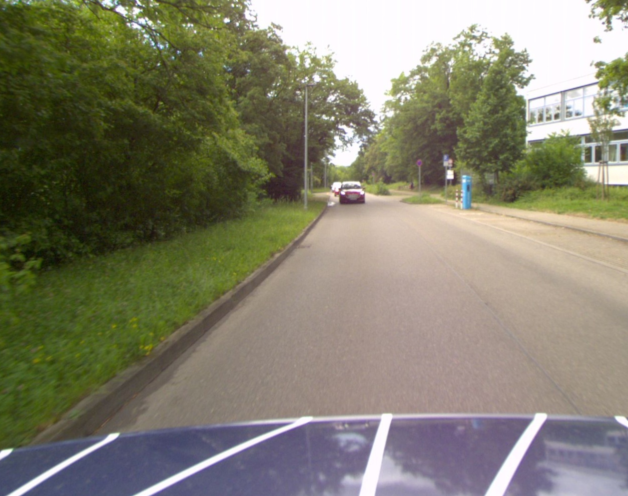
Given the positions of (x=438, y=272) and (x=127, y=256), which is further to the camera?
(x=127, y=256)

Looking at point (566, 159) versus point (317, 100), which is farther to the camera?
point (317, 100)

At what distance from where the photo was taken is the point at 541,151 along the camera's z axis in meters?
24.4

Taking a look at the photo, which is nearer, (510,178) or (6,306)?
(6,306)

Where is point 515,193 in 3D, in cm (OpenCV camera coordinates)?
(1137, -292, 2381)

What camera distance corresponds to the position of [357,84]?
30.8 meters

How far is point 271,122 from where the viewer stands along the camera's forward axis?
980 inches

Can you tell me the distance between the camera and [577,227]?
13.2 meters

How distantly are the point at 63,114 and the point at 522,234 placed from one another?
36.5 feet

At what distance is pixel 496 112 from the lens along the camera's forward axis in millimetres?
25460

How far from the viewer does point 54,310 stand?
17.8 ft

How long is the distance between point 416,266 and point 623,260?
4052mm

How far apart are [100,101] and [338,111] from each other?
75.3 feet

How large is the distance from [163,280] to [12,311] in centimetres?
267

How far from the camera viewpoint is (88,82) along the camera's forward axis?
7.67 metres

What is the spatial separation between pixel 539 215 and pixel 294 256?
12.0 meters

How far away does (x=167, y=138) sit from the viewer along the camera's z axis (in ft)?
31.5

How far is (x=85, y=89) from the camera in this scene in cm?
769

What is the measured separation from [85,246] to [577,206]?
1888cm

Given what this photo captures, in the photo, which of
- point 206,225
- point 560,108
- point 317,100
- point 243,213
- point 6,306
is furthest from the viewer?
point 560,108

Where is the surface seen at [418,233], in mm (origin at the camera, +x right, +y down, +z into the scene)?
(3363, -455, 14035)

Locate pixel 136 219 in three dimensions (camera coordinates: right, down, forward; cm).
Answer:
(-387, -70, 1111)

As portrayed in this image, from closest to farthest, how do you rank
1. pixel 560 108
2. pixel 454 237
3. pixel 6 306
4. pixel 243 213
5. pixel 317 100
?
pixel 6 306
pixel 454 237
pixel 243 213
pixel 317 100
pixel 560 108
